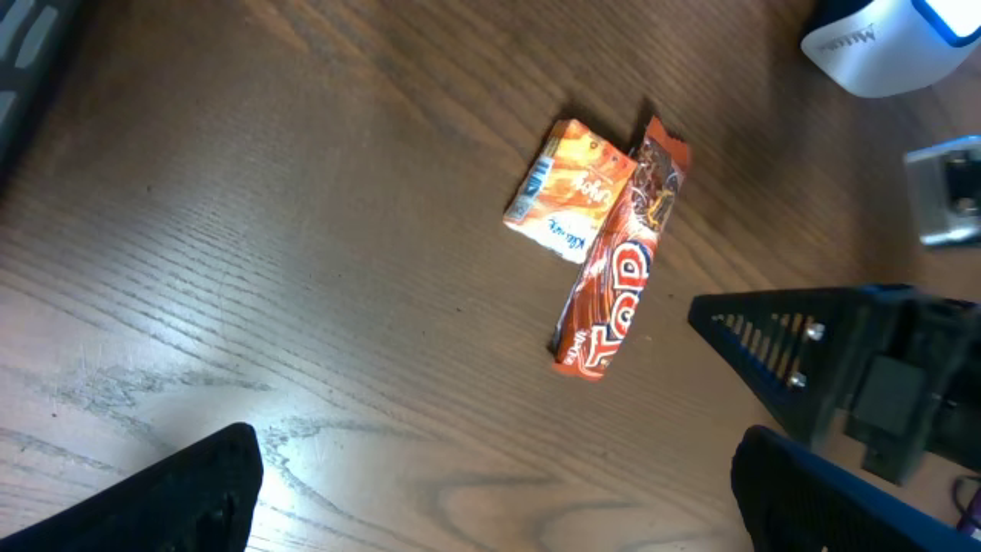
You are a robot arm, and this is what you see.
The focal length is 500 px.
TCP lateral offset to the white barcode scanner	right 25.5 centimetres
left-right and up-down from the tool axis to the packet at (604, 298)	right 7.3 centimetres; down 8.4 centimetres
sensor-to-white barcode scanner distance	32.0 centimetres
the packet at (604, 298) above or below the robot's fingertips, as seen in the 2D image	above
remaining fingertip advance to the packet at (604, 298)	21.8 centimetres
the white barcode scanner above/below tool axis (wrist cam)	up 6.7 centimetres
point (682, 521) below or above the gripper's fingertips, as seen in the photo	below
